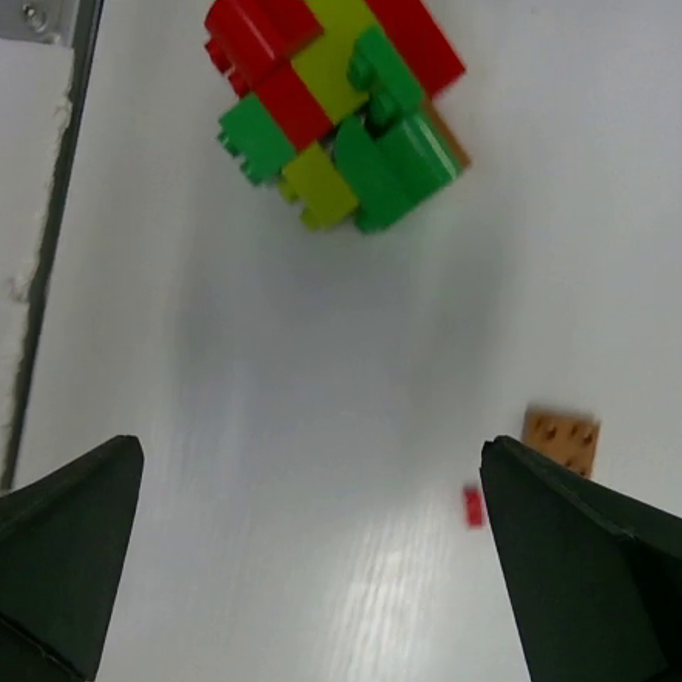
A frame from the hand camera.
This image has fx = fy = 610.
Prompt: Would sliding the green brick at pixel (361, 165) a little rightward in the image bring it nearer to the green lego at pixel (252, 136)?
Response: no

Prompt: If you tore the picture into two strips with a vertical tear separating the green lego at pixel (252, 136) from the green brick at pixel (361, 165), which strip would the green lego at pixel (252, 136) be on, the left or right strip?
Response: left

